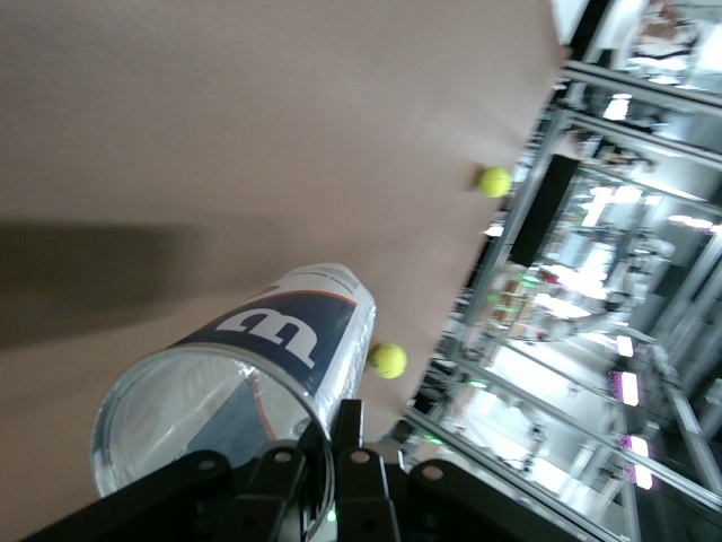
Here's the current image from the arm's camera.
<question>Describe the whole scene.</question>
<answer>A black gripper is at a clear cylindrical container with a dark blue and white label, over a plain brownish surface. Two yellow-green balls sit further away near the surface's edge. Beyond it is a blurry, brightly lit area with metal framing and some pinkish lights.</answer>
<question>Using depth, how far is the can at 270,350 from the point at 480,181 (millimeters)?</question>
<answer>937 millimetres</answer>
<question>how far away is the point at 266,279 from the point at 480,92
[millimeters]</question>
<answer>523 millimetres</answer>
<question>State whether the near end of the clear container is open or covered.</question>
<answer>The near end of the container is open.</answer>
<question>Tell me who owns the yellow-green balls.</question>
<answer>Can't tell from a photo.</answer>
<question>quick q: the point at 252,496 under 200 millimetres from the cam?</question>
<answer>yes</answer>
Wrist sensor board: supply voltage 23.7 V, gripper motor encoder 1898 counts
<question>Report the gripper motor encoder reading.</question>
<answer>1898 counts</answer>
